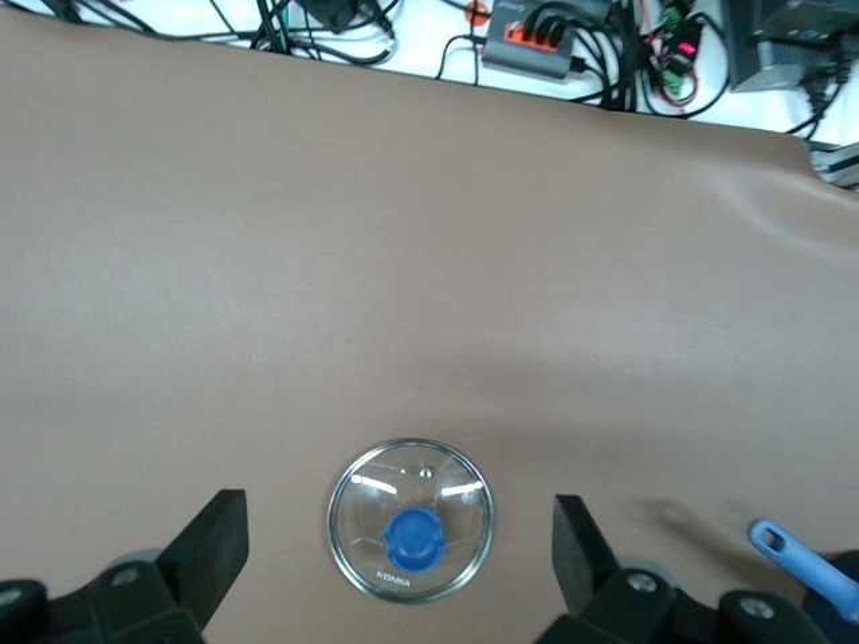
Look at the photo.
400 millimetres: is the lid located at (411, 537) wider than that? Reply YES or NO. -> NO
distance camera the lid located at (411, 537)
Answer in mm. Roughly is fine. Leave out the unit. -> 493
